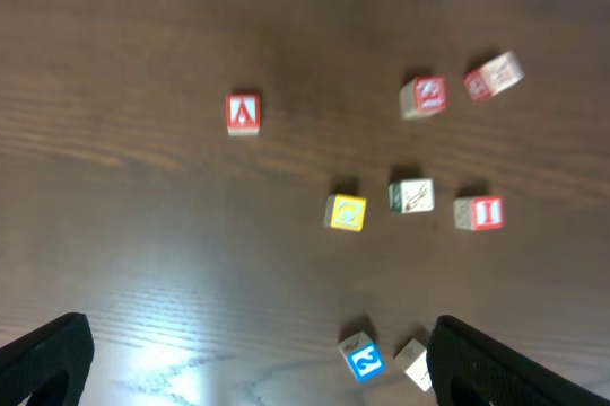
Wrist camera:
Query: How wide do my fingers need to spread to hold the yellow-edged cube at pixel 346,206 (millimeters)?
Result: 34 mm
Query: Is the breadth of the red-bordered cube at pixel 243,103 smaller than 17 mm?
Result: no
